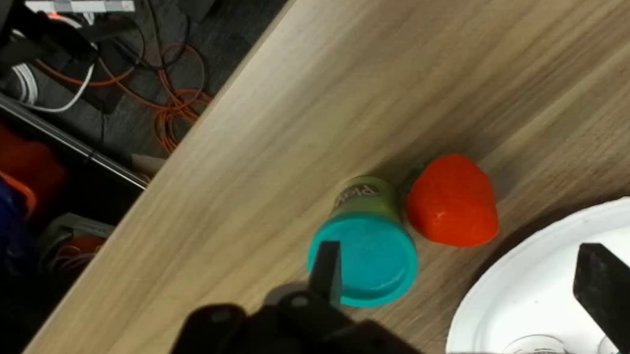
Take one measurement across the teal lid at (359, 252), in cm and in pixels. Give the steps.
True size ≈ 5.0 cm
Endpoints: (327, 221), (402, 294)
Size in the image = √((402 − 327)² + (294 − 221)²) = 105 px
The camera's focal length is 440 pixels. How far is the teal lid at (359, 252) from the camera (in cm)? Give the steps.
Depth = focal length × true size / size in the image = 440 × 5.0 / 105 = 21.0 cm
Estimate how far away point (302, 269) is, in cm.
27.3
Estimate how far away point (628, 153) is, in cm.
22.9
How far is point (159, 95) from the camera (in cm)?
131.7
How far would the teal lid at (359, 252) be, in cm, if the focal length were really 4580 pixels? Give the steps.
Depth = focal length × true size / size in the image = 4580 × 5.0 / 105 = 218.1 cm
